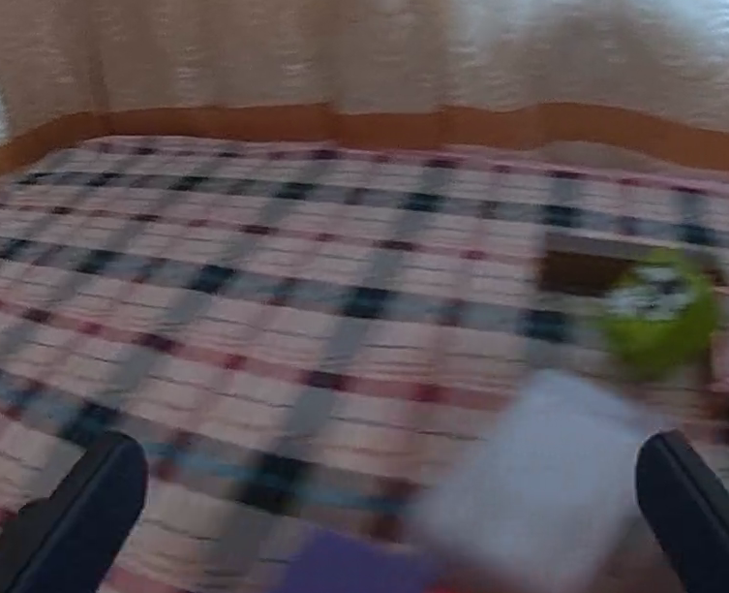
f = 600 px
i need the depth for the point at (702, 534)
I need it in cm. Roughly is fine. 8 cm
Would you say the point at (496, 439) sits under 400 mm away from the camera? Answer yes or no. yes
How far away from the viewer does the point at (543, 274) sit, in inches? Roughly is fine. 11 in
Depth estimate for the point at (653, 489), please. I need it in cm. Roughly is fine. 10 cm
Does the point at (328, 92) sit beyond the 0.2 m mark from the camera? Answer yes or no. yes
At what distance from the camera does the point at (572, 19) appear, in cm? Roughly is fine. 36 cm
